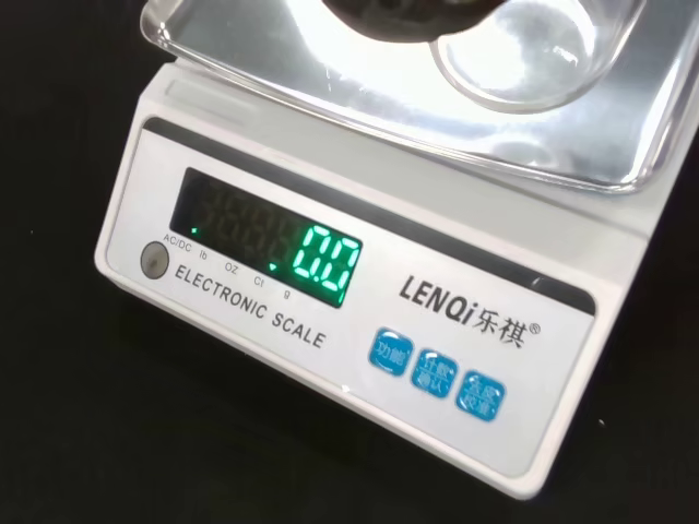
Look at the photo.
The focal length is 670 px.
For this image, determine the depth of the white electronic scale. approx. 234 mm
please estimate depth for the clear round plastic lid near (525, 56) approx. 225 mm
